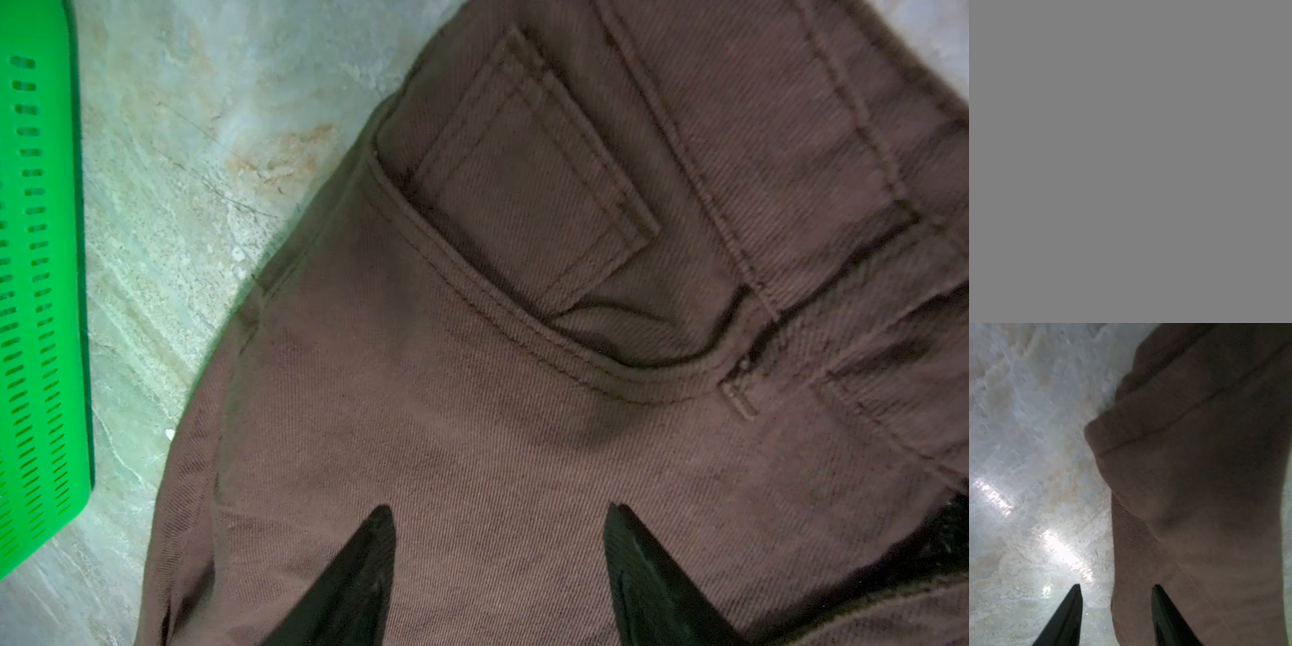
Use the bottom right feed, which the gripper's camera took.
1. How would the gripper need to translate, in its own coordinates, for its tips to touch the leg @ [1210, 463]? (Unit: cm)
5.6 cm right, 5.3 cm up, 3.8 cm forward
